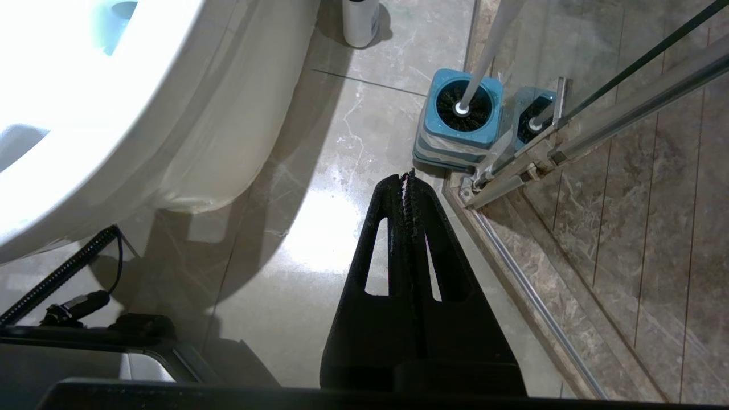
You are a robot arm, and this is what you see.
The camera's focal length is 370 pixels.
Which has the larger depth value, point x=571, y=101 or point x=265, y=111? point x=265, y=111
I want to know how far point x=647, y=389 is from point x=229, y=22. 78 cm
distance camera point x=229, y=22 32 cm
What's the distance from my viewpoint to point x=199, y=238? 65 cm
